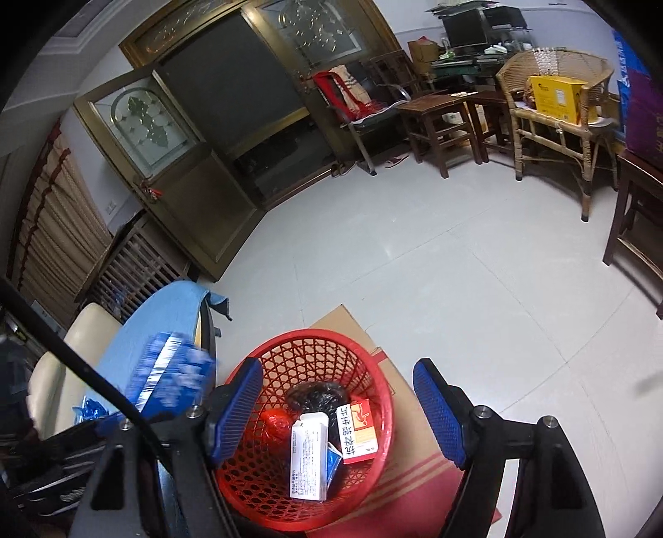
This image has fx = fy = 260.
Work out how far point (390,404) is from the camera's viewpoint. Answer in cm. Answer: I'd estimate 21.2 cm.
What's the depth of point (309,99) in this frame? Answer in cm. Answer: I'd estimate 185.4 cm.
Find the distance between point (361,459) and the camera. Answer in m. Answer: It's about 0.255 m away.
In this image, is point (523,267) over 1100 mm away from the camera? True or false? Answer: False
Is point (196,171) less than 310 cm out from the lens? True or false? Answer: True
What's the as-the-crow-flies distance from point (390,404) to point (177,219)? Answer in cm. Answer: 202.4 cm or so.
